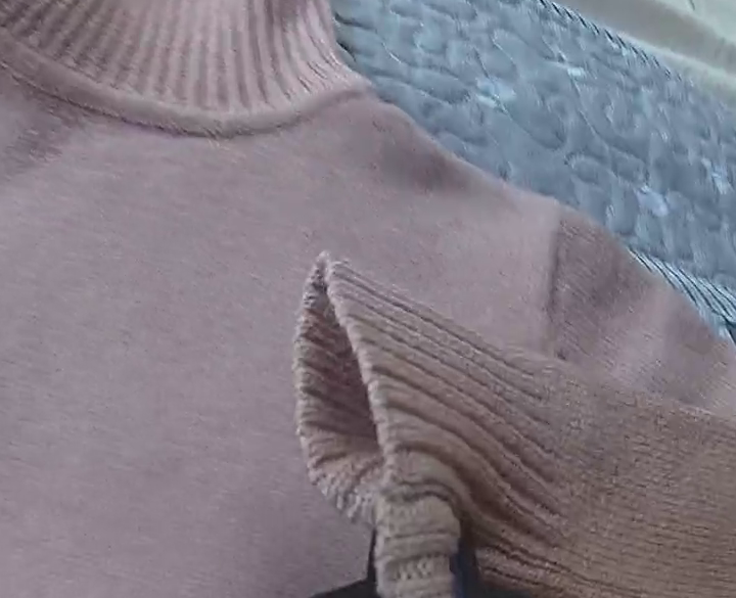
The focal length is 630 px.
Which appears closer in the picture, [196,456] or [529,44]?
[196,456]

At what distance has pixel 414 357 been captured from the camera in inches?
4.99

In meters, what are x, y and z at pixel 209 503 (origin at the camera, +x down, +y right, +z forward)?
(0.054, -0.044, 0.160)

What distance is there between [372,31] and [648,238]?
16.1cm

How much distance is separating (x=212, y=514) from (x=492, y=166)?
0.595 ft

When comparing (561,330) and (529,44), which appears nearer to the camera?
(561,330)

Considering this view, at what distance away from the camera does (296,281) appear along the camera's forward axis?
0.655 ft

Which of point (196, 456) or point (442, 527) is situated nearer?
point (442, 527)

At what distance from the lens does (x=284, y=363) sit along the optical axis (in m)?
0.186

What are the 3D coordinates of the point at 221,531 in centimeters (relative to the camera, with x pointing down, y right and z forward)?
(6.1, -4.1, 15.8)

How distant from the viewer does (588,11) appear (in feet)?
1.117

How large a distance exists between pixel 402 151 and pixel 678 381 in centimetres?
14.2

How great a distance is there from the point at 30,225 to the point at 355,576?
0.482 feet

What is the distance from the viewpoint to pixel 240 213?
20.6cm

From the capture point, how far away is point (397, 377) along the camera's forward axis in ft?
0.398

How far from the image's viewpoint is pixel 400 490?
10.8 centimetres

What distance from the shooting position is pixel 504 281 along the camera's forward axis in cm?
22.0

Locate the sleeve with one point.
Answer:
(673, 495)
